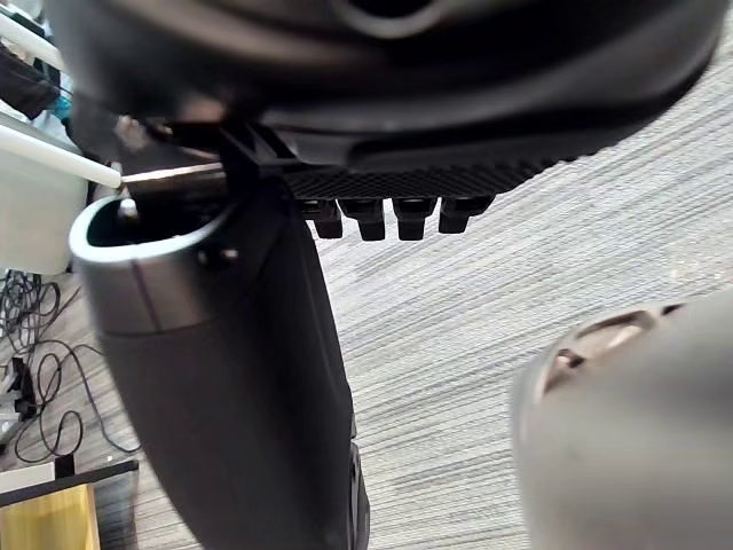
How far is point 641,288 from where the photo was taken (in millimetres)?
464

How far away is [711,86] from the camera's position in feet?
1.529

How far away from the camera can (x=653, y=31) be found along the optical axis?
0.132ft

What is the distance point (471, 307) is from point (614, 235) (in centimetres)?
22.5

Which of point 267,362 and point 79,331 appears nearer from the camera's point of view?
point 267,362

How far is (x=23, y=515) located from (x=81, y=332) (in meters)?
0.519

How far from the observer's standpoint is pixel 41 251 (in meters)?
1.067

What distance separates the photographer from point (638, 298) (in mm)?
463

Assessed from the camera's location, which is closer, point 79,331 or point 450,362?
point 450,362

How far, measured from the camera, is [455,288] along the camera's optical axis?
0.583m

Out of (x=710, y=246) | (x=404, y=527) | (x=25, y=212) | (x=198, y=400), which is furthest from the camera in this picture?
(x=25, y=212)

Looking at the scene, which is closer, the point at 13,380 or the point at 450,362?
the point at 450,362

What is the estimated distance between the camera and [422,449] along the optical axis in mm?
569

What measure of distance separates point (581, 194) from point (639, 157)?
8.7 cm

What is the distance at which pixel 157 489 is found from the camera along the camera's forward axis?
0.826 metres

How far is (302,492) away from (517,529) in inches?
22.53

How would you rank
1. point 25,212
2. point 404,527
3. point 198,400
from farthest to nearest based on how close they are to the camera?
point 25,212 → point 404,527 → point 198,400

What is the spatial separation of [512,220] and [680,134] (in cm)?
24.4

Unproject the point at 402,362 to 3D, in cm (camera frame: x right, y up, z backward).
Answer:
(5.1, -14.6, -60.6)

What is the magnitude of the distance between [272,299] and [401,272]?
23.11 inches

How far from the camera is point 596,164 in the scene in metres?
0.516

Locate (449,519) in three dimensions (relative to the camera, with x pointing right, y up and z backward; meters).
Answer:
(0.117, -0.371, -0.534)

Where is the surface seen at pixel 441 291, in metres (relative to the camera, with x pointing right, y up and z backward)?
(0.117, -0.021, -0.594)
